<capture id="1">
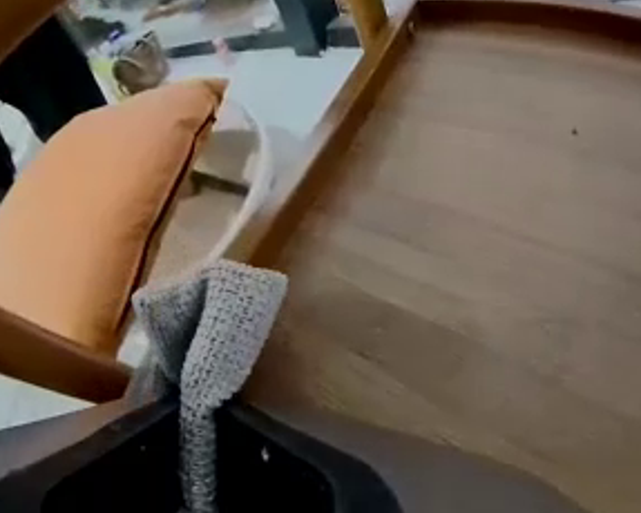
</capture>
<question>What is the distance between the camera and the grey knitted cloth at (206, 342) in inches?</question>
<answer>~3.6 inches</answer>
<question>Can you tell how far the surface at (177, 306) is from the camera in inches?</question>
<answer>~3.8 inches</answer>
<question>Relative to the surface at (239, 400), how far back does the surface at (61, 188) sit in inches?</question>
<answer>~11.1 inches</answer>
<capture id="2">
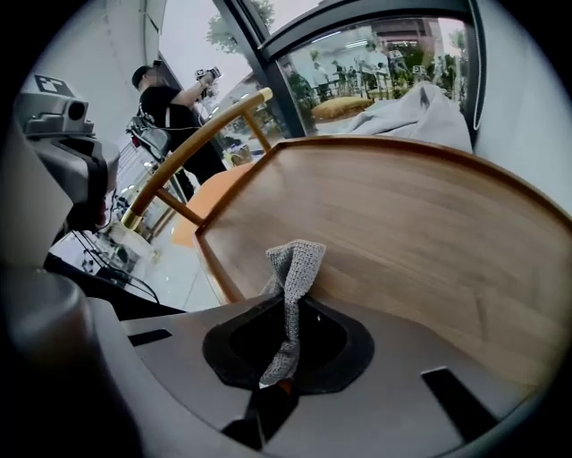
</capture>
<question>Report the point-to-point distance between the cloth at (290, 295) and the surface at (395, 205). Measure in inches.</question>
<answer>~5.0 inches</answer>
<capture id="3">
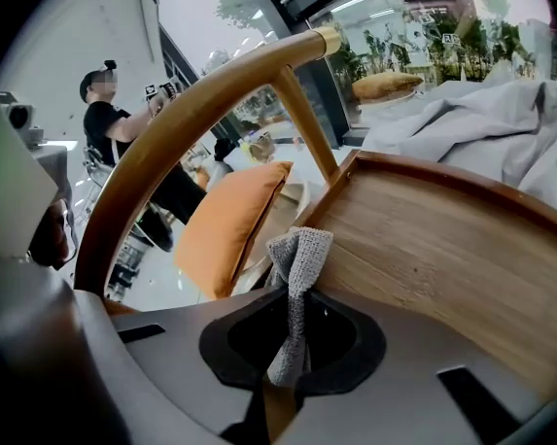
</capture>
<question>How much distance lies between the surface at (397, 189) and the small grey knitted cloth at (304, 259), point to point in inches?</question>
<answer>~3.8 inches</answer>
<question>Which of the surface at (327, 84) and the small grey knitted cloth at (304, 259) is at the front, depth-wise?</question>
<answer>The small grey knitted cloth at (304, 259)</answer>
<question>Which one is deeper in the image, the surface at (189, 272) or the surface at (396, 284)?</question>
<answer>The surface at (189, 272)</answer>
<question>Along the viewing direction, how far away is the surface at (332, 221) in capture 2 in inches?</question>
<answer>~5.4 inches</answer>
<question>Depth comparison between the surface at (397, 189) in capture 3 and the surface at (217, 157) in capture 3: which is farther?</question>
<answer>The surface at (217, 157) in capture 3</answer>
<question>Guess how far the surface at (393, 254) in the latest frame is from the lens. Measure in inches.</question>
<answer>~3.2 inches</answer>
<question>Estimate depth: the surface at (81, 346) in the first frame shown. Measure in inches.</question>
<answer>~3.7 inches</answer>
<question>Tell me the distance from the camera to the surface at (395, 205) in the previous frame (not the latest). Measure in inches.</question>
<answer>~4.5 inches</answer>
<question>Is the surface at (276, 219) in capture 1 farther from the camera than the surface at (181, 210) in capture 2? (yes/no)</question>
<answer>No</answer>
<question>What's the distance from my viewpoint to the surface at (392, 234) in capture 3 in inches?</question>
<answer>~3.5 inches</answer>
